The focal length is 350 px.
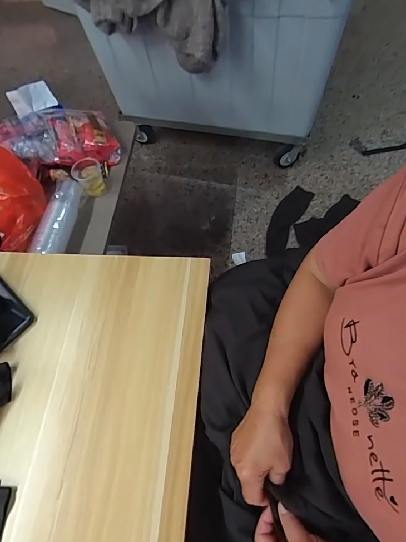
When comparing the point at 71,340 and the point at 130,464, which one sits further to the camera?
the point at 71,340

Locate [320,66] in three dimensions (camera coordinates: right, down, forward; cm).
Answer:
(36.7, -63.8, 109.1)

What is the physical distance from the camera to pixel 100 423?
0.457m

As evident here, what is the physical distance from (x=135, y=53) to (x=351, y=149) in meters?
0.959

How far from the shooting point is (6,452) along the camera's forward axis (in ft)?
1.472

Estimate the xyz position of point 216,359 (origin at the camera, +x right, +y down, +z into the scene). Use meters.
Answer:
(0.018, 0.116, 0.460)

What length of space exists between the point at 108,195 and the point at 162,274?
0.395 meters

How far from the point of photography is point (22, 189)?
740mm

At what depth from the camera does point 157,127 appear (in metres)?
1.550

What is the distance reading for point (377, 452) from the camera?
0.926 ft

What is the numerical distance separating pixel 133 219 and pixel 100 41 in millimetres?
605

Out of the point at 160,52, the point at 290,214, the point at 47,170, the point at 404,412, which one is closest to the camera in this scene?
the point at 404,412

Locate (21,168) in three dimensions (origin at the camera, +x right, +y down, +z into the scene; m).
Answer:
(-0.394, -0.222, 0.762)

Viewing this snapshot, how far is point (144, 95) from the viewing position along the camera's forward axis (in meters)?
1.258

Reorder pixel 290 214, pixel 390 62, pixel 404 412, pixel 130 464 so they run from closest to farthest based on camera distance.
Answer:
pixel 404 412, pixel 130 464, pixel 290 214, pixel 390 62

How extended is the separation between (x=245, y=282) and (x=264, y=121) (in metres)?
0.989

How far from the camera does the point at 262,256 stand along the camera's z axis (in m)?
1.332

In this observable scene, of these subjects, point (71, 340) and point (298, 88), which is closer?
point (71, 340)

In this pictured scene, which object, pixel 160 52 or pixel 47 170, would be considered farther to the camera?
pixel 160 52

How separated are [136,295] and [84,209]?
0.397m

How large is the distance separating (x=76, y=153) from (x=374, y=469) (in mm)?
842

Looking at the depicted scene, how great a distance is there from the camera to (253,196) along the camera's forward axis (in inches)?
56.67

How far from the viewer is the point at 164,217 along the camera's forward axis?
1452mm
